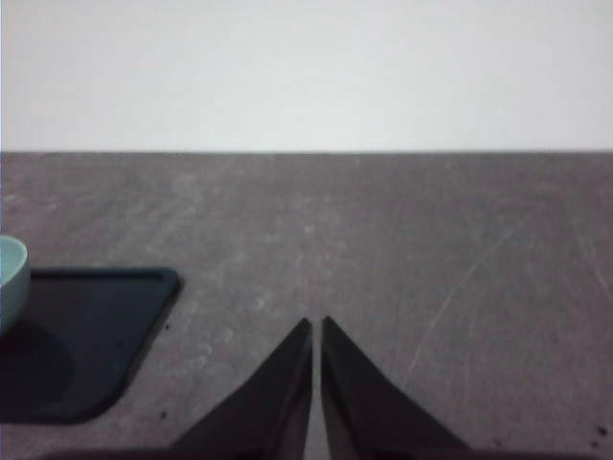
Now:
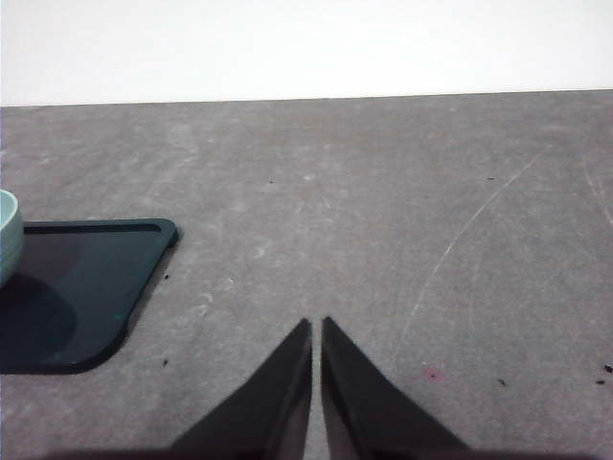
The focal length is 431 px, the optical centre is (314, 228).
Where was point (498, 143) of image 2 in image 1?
[491, 200]
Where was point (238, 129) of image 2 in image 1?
[241, 180]
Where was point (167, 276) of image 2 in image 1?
[167, 326]
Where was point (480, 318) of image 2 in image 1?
[476, 377]
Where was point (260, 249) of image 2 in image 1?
[260, 300]
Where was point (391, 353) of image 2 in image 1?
hidden
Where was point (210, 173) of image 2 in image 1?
[213, 223]
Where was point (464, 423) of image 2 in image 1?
out of view
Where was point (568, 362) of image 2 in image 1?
[562, 424]
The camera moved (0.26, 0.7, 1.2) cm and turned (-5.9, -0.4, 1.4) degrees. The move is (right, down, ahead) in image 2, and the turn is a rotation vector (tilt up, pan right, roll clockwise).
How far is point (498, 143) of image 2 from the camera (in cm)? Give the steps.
Same point in image 1: (491, 200)
Lens distortion: small
Without the rotation = (491, 200) rotated by (5.9, 0.4, -1.4) degrees = (496, 150)
Shift in y = 150 - 143 = 7 px, too small to triangulate
Depth ≈ 50.9 cm
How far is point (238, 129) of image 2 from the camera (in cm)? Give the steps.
Same point in image 1: (241, 180)
Lens distortion: small
Without the rotation = (241, 180) rotated by (5.9, 0.4, -1.4) degrees = (241, 136)
Shift in y = 136 - 129 = 7 px, too small to triangulate
Depth ≈ 58.4 cm
